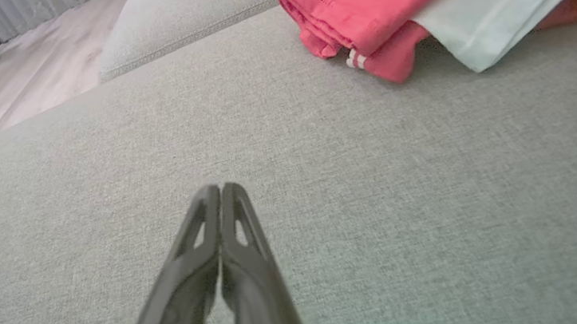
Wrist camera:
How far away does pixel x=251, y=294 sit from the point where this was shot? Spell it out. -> Seven centimetres.
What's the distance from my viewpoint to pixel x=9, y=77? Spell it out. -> Two hundred twenty-four centimetres.
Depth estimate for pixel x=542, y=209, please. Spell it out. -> Seventeen centimetres.
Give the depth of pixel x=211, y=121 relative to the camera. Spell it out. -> Twenty-seven centimetres.
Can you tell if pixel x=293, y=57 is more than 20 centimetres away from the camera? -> Yes.
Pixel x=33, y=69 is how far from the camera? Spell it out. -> Two hundred seventeen centimetres.
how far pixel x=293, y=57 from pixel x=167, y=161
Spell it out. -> Thirteen centimetres.
